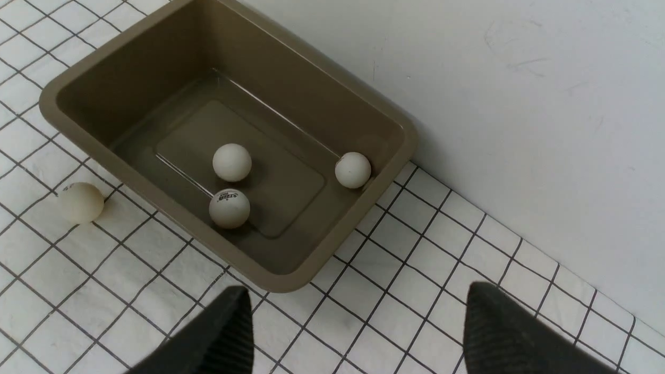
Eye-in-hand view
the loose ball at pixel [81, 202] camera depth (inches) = 18.6
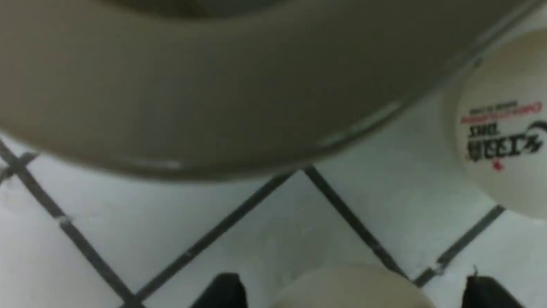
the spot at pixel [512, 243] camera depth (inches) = 5.6
